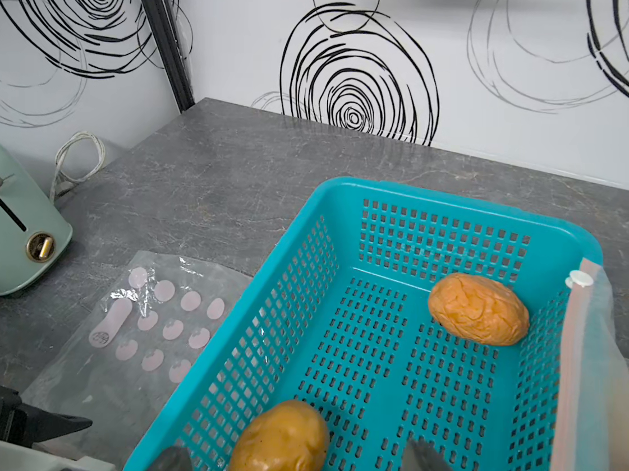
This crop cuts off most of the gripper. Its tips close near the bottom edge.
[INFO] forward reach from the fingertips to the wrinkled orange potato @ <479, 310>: 23 centimetres
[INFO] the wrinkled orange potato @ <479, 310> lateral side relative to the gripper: Right
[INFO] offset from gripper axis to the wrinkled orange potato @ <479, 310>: 17 centimetres to the right / 12 centimetres down
